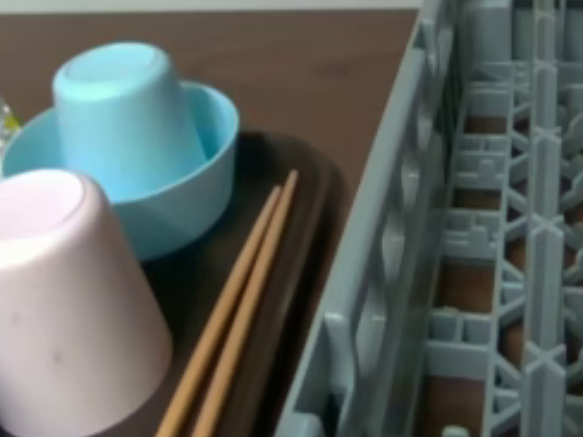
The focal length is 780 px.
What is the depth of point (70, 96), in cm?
35.1
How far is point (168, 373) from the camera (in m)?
0.31
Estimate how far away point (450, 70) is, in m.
0.40
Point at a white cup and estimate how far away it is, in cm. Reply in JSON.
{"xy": [58, 306], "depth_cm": 26.4}
